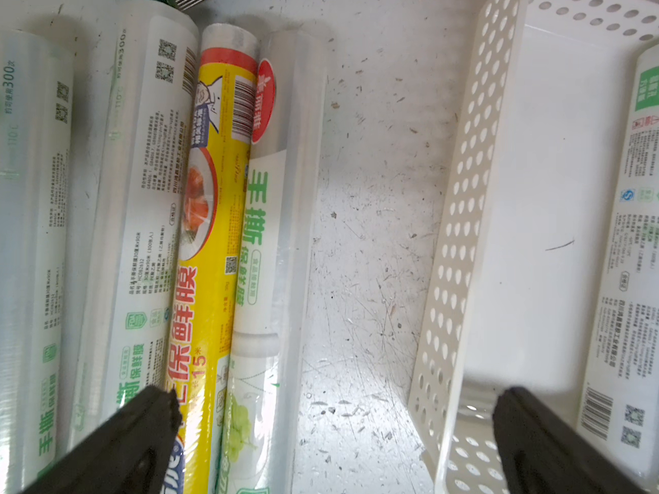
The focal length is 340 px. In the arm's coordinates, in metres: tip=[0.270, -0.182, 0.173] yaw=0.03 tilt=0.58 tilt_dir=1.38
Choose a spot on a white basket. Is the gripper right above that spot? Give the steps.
White basket: pixel (566, 29)
Spot straight below the gripper: (306, 302)
Offset right in the picture: about 0.211 m
Offset up in the picture: about 0.205 m
Picture right, in the arm's axes = (cos(yaw), sin(yaw)) = (cos(0.03), sin(0.03)) = (1.000, 0.030)
Picture up, in the arm's axes = (-sin(yaw), cos(yaw)) = (-0.030, 1.000)
Move = offset right * picture right + offset up * picture up = 0.211 * (1.000, 0.030) + 0.205 * (-0.030, 1.000) = (0.205, 0.211) m
Target = tip + move = (0.270, -0.182) + (0.205, 0.211) = (0.475, 0.029) m
Length of the move = sqrt(0.205^2 + 0.211^2) = 0.294 m
Lined up (within 0.02 m)? 0.294 >= 0.02, so no
